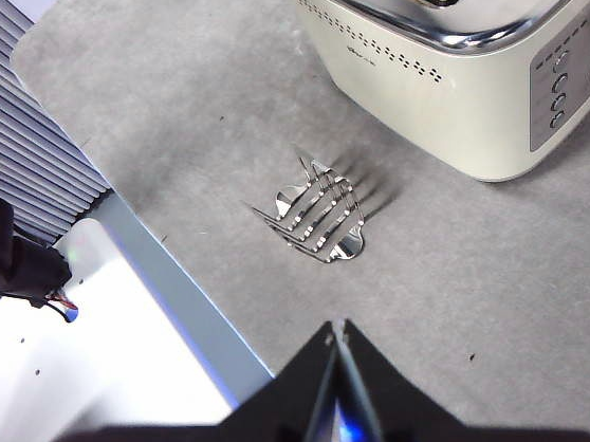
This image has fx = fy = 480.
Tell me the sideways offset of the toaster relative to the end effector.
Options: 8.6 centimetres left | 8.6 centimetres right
8.6 centimetres right

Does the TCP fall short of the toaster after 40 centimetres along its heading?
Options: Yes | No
No

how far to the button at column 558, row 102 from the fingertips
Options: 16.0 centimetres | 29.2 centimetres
29.2 centimetres

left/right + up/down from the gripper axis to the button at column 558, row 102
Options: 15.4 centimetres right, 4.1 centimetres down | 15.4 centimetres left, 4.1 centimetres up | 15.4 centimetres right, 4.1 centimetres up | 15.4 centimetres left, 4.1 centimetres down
15.4 centimetres right, 4.1 centimetres up

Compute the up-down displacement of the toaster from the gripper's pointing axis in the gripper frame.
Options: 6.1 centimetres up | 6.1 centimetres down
6.1 centimetres up

